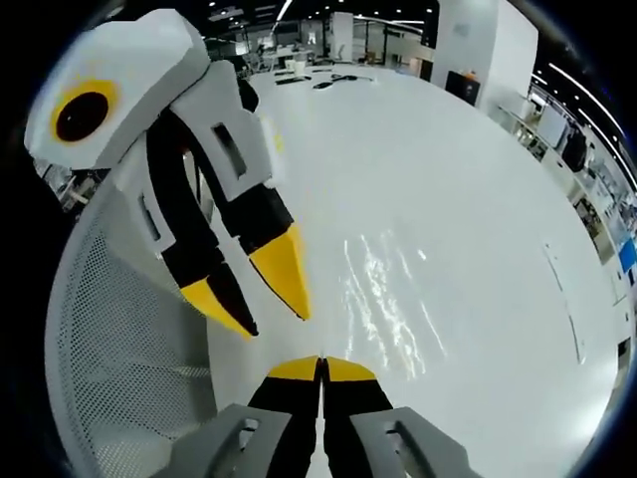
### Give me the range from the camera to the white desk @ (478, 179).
~33.2 cm

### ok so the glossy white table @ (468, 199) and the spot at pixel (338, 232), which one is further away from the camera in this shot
the glossy white table @ (468, 199)

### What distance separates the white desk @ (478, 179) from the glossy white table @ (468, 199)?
~10.3 cm

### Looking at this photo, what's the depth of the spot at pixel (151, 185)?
~7.3 cm

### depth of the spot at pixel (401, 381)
~16.8 cm

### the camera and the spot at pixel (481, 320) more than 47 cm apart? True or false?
false

